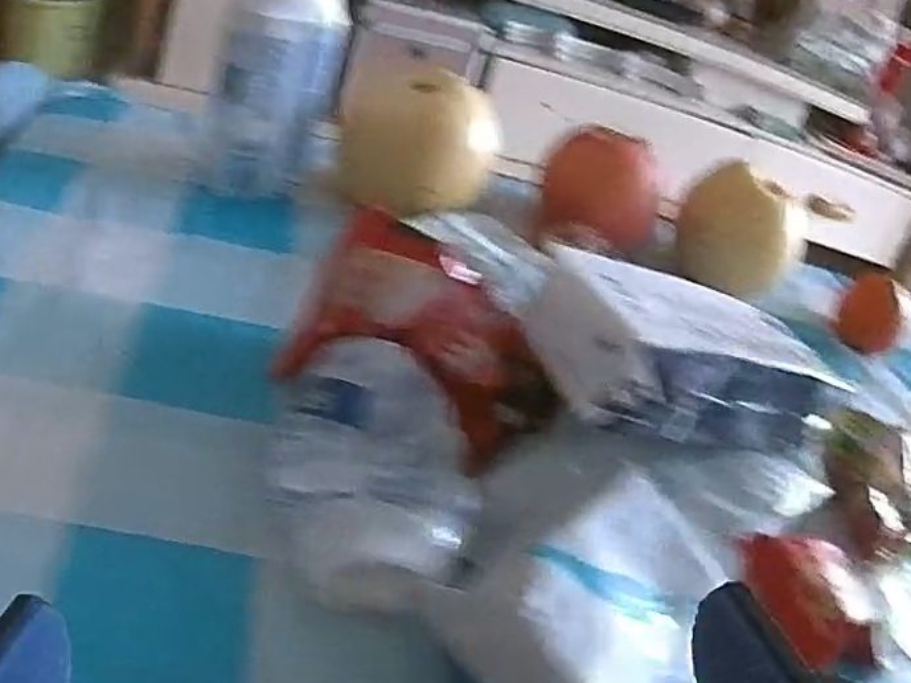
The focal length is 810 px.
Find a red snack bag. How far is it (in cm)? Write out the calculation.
Location: (386, 283)
Endpoints: (314, 287), (554, 406)
Size in pixels = √((554 − 314)² + (406 − 287)²) = 268 px
Real size ≈ 9.4 cm
Depth = focal length × real size / size in pixels = 810 × 9.4 / 268 = 28.4 cm
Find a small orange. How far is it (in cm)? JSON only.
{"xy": [878, 307], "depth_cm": 43.9}
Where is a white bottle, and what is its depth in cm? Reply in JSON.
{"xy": [291, 27], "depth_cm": 34.3}
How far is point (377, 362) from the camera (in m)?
0.267
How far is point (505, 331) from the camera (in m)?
0.281
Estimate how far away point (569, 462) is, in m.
0.261
